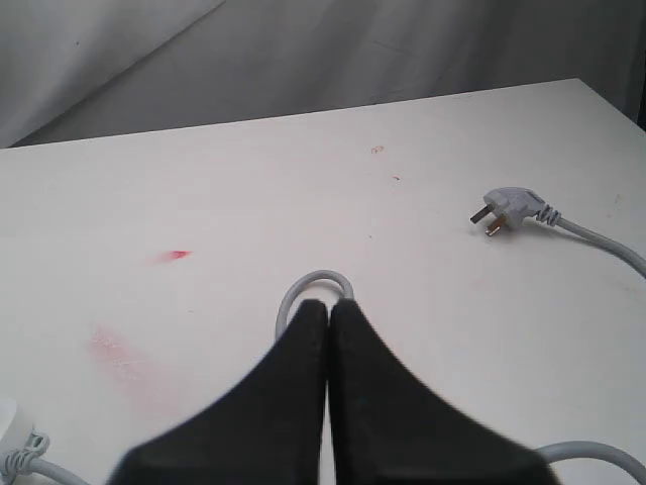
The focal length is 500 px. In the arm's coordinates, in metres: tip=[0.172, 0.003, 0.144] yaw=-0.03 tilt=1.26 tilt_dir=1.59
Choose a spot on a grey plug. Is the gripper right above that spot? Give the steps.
Grey plug: pixel (509, 207)
Spot straight below the gripper: below the image
Gap right in the image: about 0.130 m
Gap up in the image: about 0.244 m
Image right, in the arm's axes = (cos(yaw), sin(yaw)) = (cos(-0.03), sin(-0.03)) = (1.000, -0.030)
Image up, in the arm's axes = (-sin(yaw), cos(yaw)) = (0.030, 1.000)
Move = gap right * image right + gap up * image up = 0.130 * (1.000, -0.030) + 0.244 * (0.030, 1.000) = (0.137, 0.240) m
Goal = tip + move = (0.172, 0.003) + (0.137, 0.240) = (0.309, 0.243) m
Length of the move = sqrt(0.137^2 + 0.240^2) = 0.276 m
Lined up (within 0.02 m)? 0.276 >= 0.02, so no
